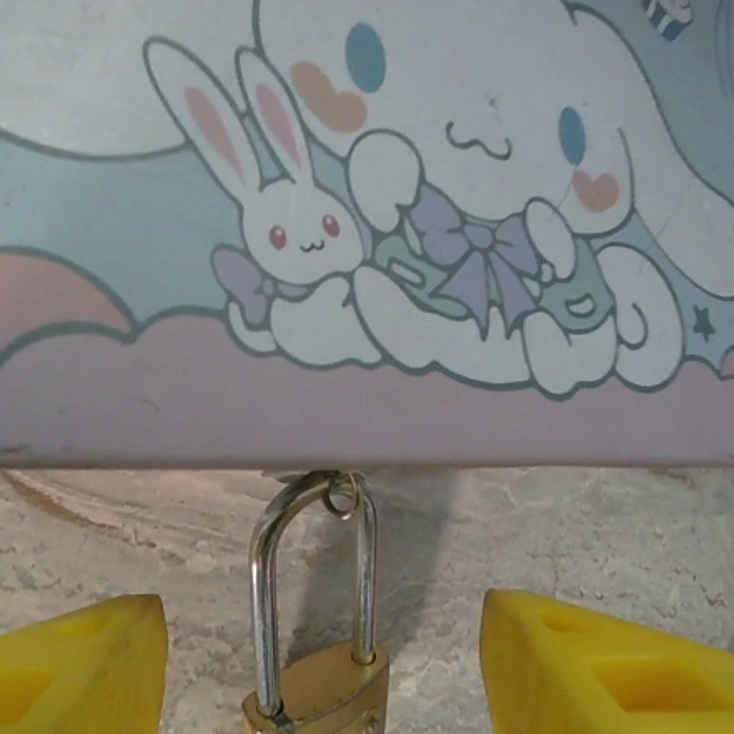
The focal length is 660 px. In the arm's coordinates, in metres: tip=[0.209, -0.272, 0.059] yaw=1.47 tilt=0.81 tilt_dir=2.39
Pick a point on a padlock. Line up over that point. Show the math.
Padlock: pixel (315, 713)
Where the gripper would land: (266, 610)
Gap right in the picture ≈ 0.014 m
Gap up in the picture ≈ -0.021 m
Picture right, in the arm's axes = (cos(yaw), sin(yaw)) = (cos(1.47), sin(1.47)) = (0.101, 0.995)
Picture up, in the arm's axes = (-sin(yaw), cos(yaw)) = (-0.995, 0.101)
Move = gap right · picture right + gap up · picture up = 0.014 · (0.101, 0.995) + (-0.021) · (-0.995, 0.101) = (0.022, 0.012) m
Target = tip + move = (0.209, -0.272) + (0.022, 0.012) = (0.231, -0.260) m
Length of the move = √(0.022² + 0.012²) = 0.025 m
Already lined up (within 0.02 m)? 0.025 ≥ 0.02, so no
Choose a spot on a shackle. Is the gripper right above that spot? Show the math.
Shackle: pixel (327, 485)
Where the gripper would land: (266, 610)
Gap right in the picture ≈ 0.003 m
Gap up in the picture ≈ 0.020 m
Picture right, in the arm's axes = (cos(yaw), sin(yaw)) = (cos(1.47), sin(1.47)) = (0.101, 0.995)
Picture up, in the arm's axes = (-sin(yaw), cos(yaw)) = (-0.995, 0.101)
Move = gap right · picture right + gap up · picture up = 0.003 · (0.101, 0.995) + 0.020 · (-0.995, 0.101) = (-0.020, 0.005) m
Target = tip + move = (0.209, -0.272) + (-0.020, 0.005) = (0.189, -0.267) m
Length of the move = √((-0.020)² + 0.005²) = 0.021 m
Lined up (within 0.02 m)? 0.021 ≥ 0.02, so no
